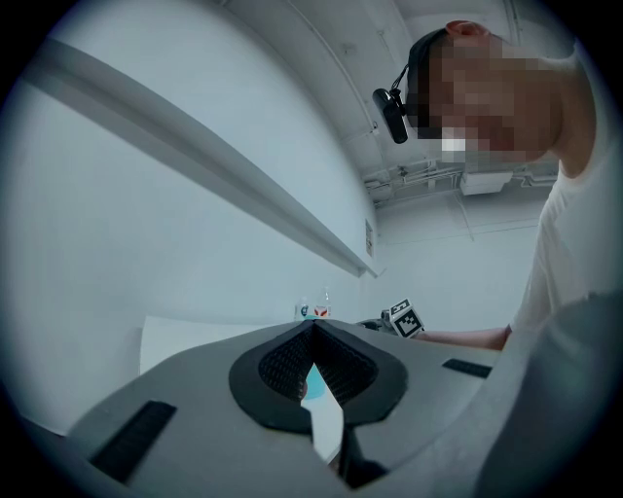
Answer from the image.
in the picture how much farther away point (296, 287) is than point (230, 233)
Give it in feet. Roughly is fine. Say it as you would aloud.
one foot
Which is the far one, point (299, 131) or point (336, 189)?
point (336, 189)
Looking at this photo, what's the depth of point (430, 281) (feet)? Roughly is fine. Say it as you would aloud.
seven feet
